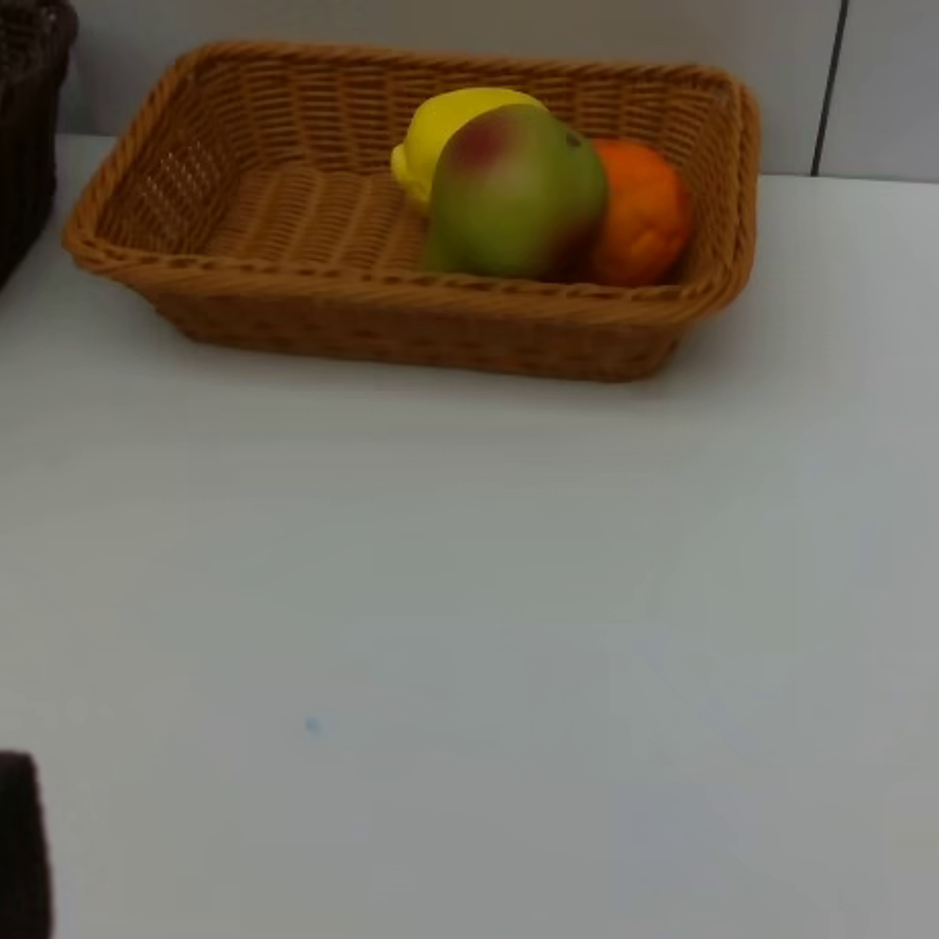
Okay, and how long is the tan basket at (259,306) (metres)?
0.302 metres
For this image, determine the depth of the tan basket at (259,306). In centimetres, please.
55.3 centimetres
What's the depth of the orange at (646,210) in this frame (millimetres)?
564 millimetres
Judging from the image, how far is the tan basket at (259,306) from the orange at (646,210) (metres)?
0.179 metres
